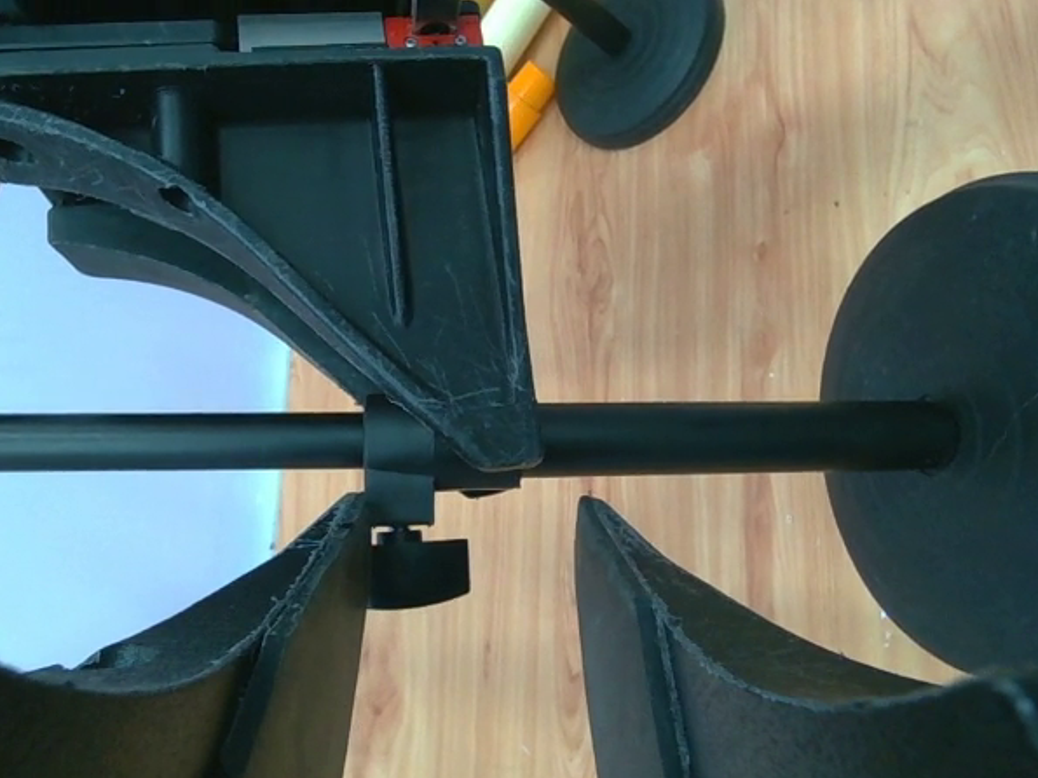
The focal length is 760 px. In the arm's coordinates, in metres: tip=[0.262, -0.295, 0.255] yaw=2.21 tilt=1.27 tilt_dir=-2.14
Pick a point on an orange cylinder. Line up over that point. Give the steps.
Orange cylinder: at (531, 86)
Going straight down, the gripper lands at: (907, 555)
Error right in the picture ≈ -0.183 m
Error up in the picture ≈ 0.300 m
Picture right, in the arm's axes = (cos(yaw), sin(yaw)) = (cos(2.21), sin(2.21)) = (-0.597, 0.803)
Picture up, in the arm's axes = (-sin(yaw), cos(yaw)) = (-0.803, -0.597)
Move = error right × picture right + error up × picture up = -0.183 × (-0.597, 0.803) + 0.300 × (-0.803, -0.597) = (-0.132, -0.326) m
New position = tip + move = (0.262, -0.295) + (-0.132, -0.326) = (0.130, -0.621) m
Distance to move = √((-0.132)² + (-0.326)²) = 0.352 m
Already lined up (within 0.02 m)? 0.352 ≥ 0.02, so no
